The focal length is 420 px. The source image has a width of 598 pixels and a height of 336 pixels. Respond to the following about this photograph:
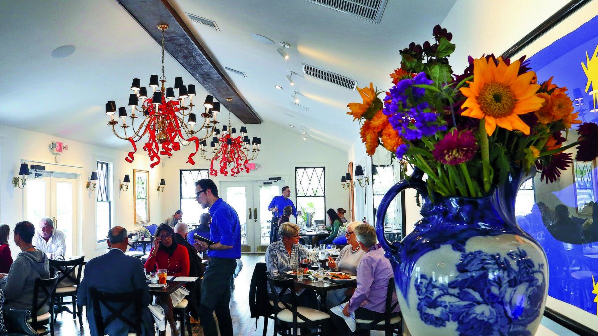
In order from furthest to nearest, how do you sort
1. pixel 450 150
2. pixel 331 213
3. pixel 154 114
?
pixel 331 213, pixel 154 114, pixel 450 150

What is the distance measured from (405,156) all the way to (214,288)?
12.1ft

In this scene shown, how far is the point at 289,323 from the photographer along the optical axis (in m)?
4.19

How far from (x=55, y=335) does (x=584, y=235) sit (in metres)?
5.93

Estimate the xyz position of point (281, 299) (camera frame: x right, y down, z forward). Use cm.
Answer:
(-18, 135, 432)

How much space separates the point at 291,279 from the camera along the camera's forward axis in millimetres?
4004

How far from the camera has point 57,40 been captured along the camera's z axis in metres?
5.29

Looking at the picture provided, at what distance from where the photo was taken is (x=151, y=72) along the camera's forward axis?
756 cm

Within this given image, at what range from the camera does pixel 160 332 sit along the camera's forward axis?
4242 mm

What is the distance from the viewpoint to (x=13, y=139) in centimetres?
736

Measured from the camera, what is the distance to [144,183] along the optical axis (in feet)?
41.8

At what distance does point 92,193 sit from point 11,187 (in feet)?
8.63

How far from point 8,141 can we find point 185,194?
6846 millimetres

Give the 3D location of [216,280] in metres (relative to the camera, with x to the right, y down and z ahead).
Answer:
(-0.85, 1.15, 4.34)

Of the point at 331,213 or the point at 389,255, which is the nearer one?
the point at 389,255

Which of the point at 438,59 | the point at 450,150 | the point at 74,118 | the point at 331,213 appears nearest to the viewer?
the point at 450,150

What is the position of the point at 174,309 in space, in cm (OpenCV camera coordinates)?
(-148, 168, 499)

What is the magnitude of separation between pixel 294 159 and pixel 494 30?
37.9 feet

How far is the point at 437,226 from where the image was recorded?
96cm

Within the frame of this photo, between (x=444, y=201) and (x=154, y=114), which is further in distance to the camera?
(x=154, y=114)

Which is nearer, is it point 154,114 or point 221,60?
point 154,114

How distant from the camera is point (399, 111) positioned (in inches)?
36.4

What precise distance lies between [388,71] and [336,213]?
248 inches
